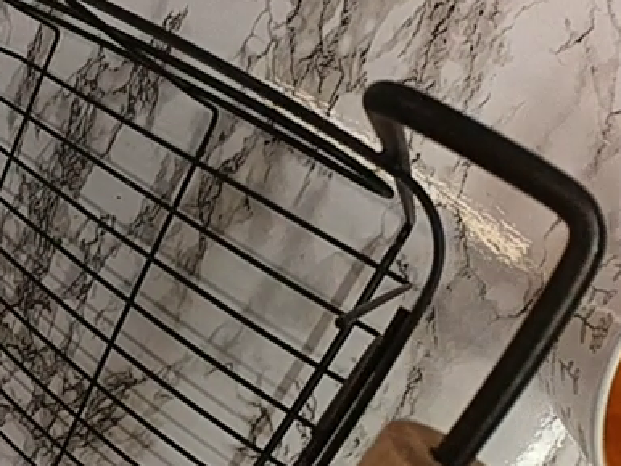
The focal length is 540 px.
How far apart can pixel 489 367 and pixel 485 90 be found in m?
0.129

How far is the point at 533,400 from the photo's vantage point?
23.6cm

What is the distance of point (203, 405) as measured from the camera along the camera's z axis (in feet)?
0.908

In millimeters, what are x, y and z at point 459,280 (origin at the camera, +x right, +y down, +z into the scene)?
(69, 22, 245)

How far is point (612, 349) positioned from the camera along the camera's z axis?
0.123m

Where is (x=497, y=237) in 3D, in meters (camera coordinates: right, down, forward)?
(0.086, 0.001, 0.240)

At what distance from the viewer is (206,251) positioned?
27.5 cm

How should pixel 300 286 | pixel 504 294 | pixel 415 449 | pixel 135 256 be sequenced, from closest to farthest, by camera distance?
pixel 415 449
pixel 504 294
pixel 300 286
pixel 135 256

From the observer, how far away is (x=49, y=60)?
0.301 meters

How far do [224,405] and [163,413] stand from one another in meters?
0.039

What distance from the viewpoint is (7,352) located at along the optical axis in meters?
0.311

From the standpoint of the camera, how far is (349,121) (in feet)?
0.843

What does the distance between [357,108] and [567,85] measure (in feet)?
0.333

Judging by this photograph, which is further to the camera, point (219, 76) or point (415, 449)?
point (219, 76)

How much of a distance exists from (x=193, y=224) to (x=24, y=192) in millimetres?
126

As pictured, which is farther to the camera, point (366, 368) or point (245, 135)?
point (245, 135)

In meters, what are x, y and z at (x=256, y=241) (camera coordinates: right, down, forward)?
(-0.027, 0.004, 0.268)

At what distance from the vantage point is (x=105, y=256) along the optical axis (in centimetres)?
29.0

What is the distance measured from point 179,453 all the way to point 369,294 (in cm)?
14.0

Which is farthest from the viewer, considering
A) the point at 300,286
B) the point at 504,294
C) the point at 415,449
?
the point at 300,286

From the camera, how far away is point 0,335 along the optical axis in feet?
1.027

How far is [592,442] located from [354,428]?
150 millimetres

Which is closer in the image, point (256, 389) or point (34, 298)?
point (256, 389)
